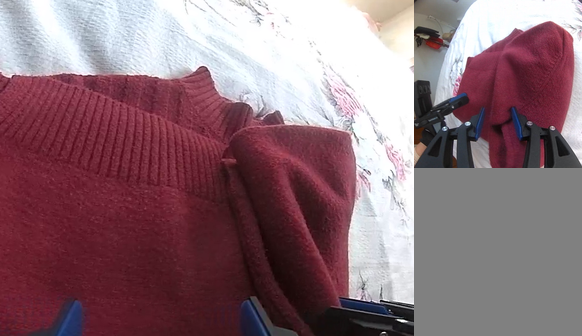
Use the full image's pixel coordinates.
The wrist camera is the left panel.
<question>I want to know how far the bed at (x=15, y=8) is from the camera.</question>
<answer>It's 9 in away.</answer>
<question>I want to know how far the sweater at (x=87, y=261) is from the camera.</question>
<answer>It's 6 in away.</answer>
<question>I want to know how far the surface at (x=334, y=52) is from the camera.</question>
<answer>It's 27 in away.</answer>
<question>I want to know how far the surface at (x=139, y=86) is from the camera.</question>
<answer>It's 9 in away.</answer>
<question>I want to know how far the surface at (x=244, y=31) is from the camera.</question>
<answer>It's 18 in away.</answer>
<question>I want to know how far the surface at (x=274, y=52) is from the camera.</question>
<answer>It's 18 in away.</answer>
